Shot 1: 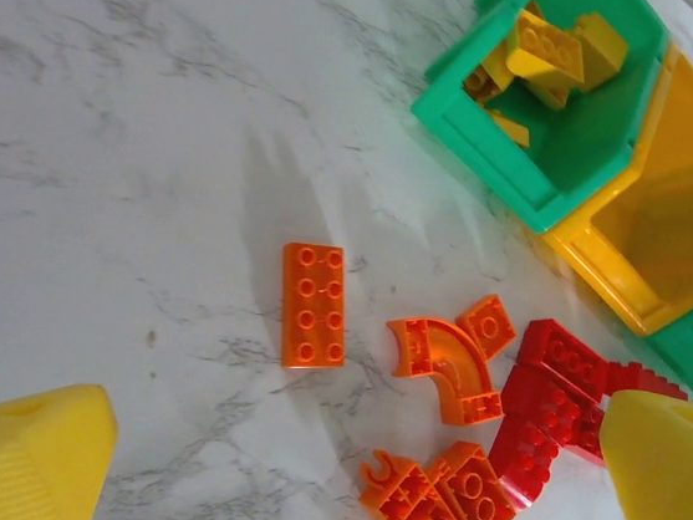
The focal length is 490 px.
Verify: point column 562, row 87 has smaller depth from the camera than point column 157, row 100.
Nope.
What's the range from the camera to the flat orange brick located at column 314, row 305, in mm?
251
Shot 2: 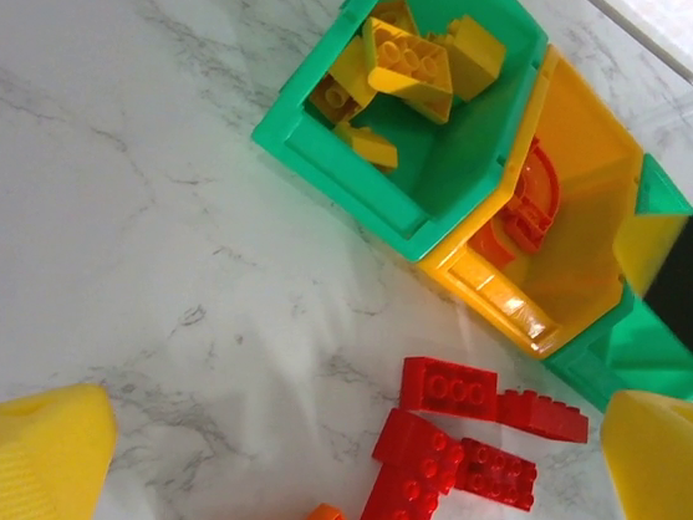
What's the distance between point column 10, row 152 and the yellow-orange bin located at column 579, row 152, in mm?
373
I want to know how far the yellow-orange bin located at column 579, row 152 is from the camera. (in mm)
380
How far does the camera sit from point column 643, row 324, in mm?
411
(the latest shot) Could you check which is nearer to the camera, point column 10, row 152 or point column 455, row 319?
point column 10, row 152
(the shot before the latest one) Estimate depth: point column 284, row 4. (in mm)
287
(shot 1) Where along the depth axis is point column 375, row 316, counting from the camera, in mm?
279
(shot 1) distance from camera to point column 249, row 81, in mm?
267
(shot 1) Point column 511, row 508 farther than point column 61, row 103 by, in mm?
51
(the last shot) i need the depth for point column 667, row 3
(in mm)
568
